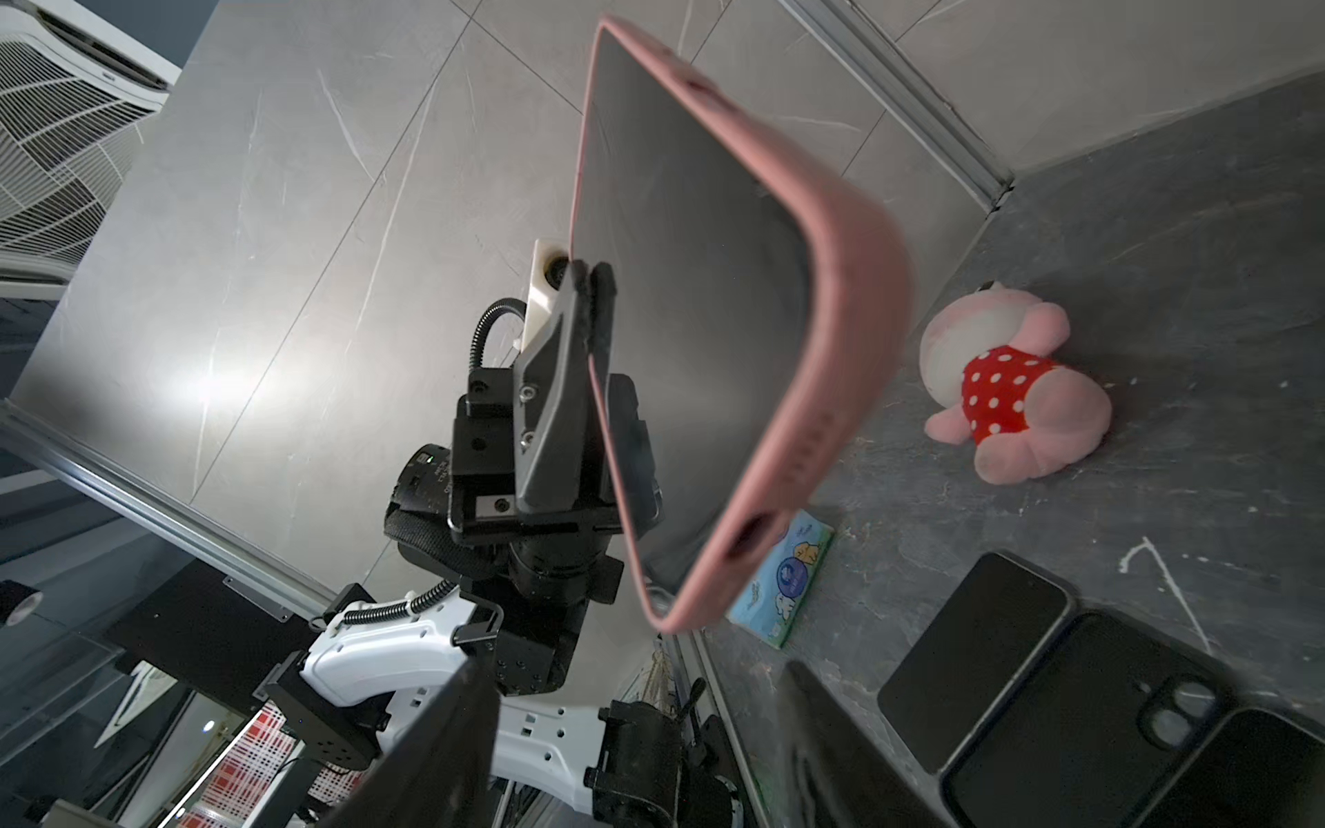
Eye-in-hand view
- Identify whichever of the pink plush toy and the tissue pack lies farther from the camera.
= tissue pack
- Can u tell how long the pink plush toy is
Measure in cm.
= 16.0
